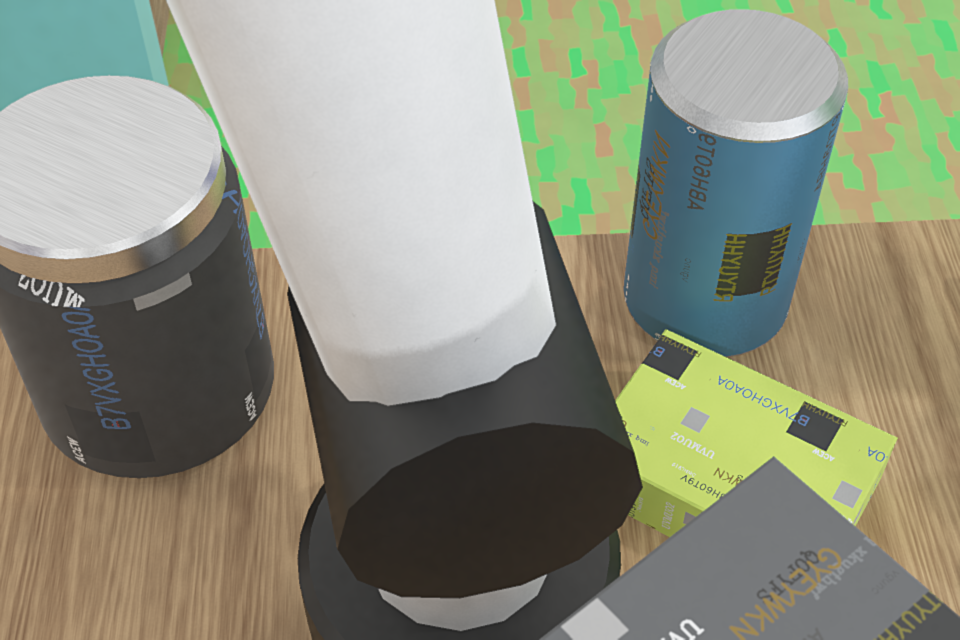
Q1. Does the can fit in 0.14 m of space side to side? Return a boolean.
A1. True

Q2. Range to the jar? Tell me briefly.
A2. It's about 0.419 m away.

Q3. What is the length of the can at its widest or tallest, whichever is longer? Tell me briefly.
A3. Looks like 0.124 m.

